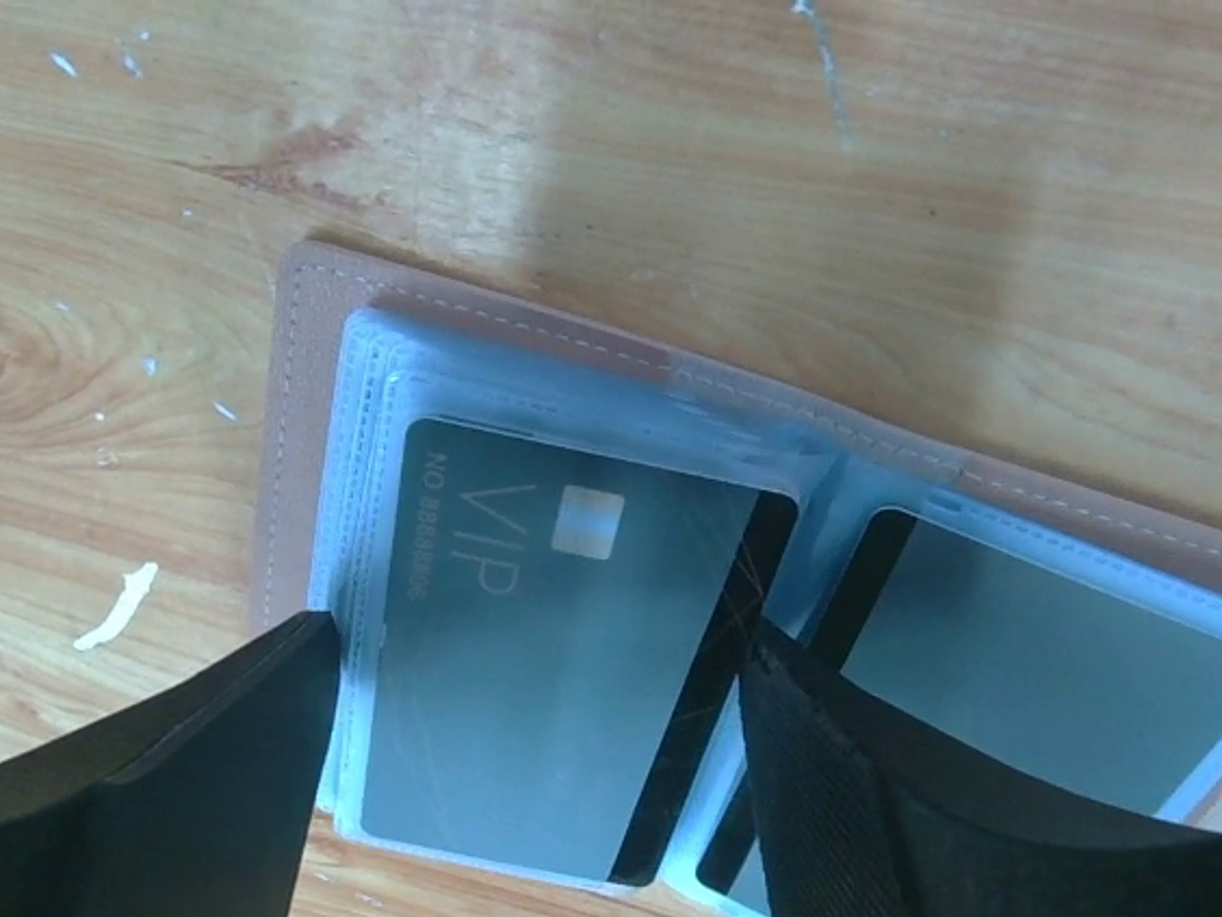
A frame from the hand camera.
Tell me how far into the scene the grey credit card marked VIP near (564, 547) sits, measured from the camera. about 5.2 inches
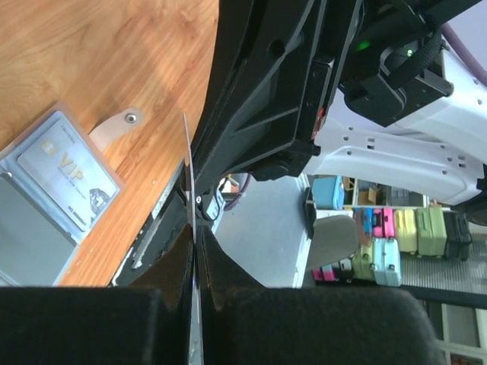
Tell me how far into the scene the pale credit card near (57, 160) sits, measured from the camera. about 10.6 inches
